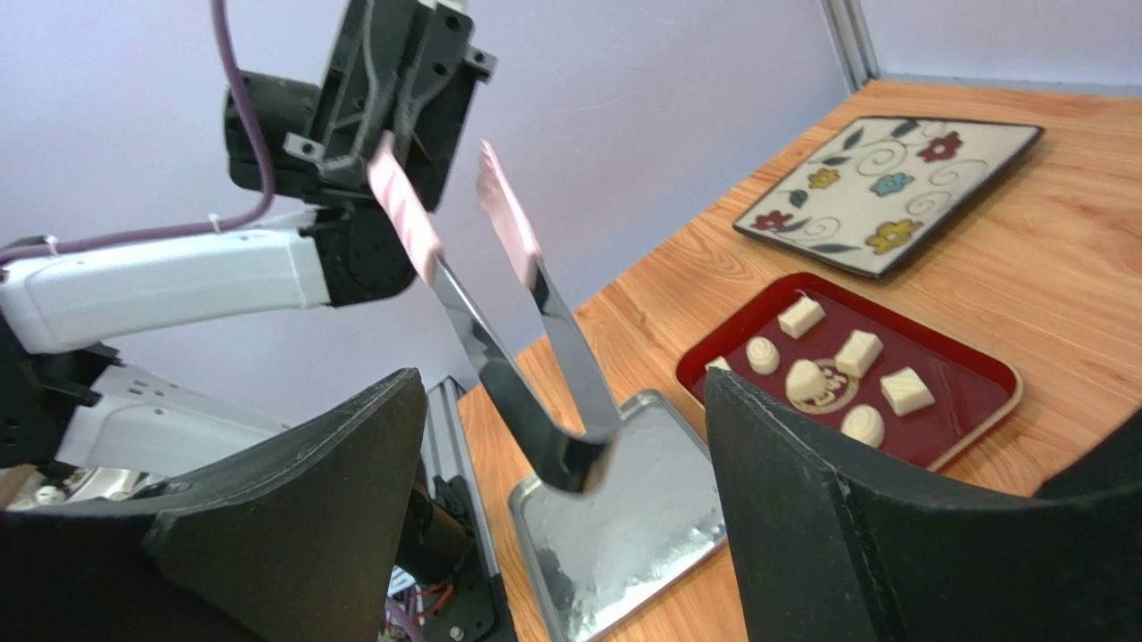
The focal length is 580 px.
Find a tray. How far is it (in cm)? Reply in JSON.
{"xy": [986, 409], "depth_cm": 38.1}
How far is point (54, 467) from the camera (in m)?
0.396
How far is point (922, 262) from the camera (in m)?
0.503
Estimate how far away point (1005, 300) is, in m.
0.434
